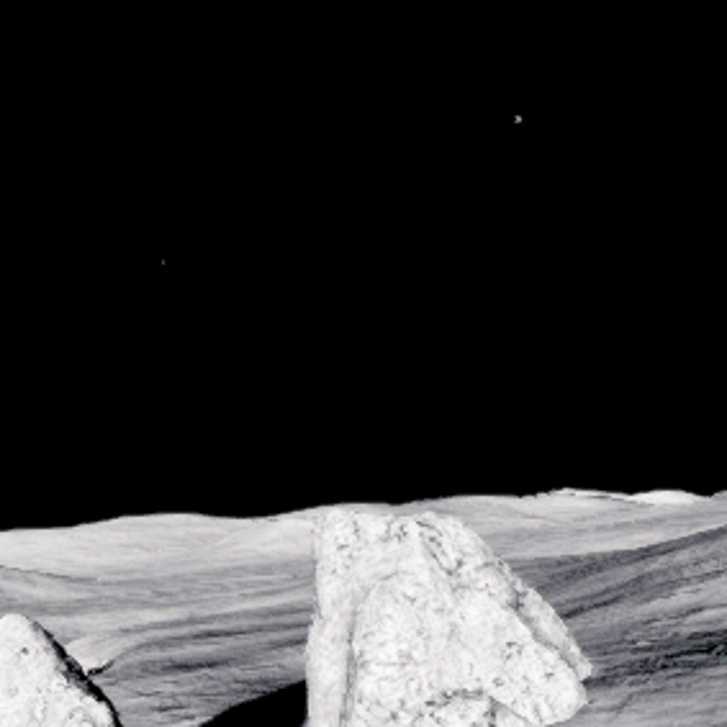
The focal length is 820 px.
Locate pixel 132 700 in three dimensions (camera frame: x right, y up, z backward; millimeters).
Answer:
(-11622, -17209, -39662)

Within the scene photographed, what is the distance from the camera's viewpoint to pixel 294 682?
3636 cm

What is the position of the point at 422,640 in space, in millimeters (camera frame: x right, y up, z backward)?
(1278, -6336, -17893)

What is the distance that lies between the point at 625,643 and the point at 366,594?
11.5 meters

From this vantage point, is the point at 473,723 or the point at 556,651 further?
the point at 556,651

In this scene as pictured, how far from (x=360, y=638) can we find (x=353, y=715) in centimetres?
172

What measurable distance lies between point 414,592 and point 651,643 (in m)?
11.2

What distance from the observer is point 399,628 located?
58.8ft

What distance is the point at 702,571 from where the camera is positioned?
40.7 meters

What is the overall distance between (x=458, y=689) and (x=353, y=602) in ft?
11.4

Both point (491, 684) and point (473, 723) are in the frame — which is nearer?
point (473, 723)

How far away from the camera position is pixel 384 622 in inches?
712

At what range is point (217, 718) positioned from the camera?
99.9 feet

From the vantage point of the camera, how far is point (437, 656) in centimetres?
1797

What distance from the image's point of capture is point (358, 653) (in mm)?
18317

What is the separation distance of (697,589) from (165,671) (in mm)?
32106

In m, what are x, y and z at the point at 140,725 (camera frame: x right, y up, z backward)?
(-9.26, -15.24, -32.63)

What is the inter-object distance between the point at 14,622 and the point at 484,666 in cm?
1017

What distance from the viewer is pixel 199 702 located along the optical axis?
35163 mm

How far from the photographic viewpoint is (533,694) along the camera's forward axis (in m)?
18.1
